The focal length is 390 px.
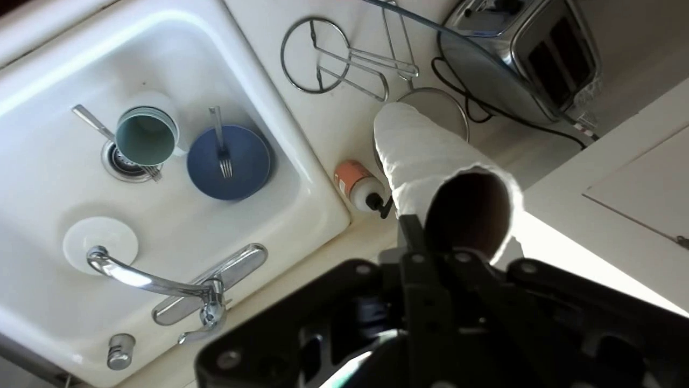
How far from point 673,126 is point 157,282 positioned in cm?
66.2

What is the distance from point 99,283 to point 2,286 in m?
0.19

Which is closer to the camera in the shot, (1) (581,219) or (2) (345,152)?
(1) (581,219)

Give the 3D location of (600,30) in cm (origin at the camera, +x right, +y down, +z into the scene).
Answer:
(53.8, -35.1, 83.9)

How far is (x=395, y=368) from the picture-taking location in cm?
8.5

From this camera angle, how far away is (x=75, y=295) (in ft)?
2.71

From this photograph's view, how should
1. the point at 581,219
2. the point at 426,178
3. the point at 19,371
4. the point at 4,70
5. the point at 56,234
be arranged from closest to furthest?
the point at 426,178 < the point at 581,219 < the point at 4,70 < the point at 19,371 < the point at 56,234

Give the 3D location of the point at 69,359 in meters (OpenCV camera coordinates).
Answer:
(-0.524, 0.307, 0.747)

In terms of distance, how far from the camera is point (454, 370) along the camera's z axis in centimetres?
7.3

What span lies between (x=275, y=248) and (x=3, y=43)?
1.759 ft

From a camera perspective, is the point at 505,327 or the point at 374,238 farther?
the point at 374,238

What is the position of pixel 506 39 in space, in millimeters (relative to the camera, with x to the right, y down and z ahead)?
(245, -243, 609)

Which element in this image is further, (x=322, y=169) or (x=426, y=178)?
(x=322, y=169)

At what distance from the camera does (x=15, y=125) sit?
72.9 cm

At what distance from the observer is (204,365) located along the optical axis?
3.21 inches

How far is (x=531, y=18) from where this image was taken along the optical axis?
0.60 metres

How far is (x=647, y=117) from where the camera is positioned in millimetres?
345

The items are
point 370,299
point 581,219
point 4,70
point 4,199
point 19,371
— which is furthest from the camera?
point 4,199

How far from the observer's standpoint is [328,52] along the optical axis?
69.9cm

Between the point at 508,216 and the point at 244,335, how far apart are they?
0.426ft

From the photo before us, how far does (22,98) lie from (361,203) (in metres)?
0.53

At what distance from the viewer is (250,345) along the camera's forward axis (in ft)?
0.29

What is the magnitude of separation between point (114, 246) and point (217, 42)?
1.697ft
